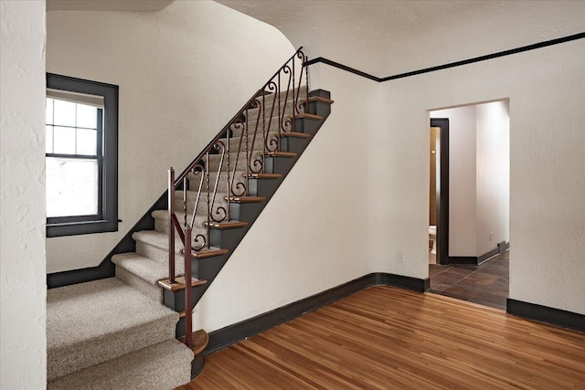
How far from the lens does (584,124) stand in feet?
10.2

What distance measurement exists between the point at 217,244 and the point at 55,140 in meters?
1.91

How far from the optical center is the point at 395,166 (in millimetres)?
4488

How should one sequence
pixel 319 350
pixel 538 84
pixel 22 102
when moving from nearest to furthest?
pixel 22 102 → pixel 319 350 → pixel 538 84

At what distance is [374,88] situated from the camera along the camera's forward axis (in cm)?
448

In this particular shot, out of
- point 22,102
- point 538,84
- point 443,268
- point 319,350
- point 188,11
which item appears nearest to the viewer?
point 22,102

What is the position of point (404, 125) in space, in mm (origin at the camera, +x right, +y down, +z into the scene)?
(1422, -882, 4371)

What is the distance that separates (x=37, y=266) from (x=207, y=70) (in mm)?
3383

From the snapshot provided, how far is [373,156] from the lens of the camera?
455 cm

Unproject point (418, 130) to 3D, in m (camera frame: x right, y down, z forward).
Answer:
(1.55, -0.80, 4.25)

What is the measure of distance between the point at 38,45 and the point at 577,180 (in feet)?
13.4

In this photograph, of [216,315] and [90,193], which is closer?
[216,315]

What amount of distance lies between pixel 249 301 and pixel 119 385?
1.22 m

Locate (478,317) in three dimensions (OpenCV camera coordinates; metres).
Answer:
(1.87, 1.23, 3.45)

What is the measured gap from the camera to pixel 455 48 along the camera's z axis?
377 centimetres

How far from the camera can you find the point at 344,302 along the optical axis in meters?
3.89

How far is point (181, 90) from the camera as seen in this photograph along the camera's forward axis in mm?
4004

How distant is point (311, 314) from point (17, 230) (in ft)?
9.02

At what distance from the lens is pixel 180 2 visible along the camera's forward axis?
4027mm

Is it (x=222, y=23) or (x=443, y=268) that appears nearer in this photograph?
(x=222, y=23)

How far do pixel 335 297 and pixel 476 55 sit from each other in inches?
121

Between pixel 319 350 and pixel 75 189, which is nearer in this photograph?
pixel 319 350

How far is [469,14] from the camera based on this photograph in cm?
331
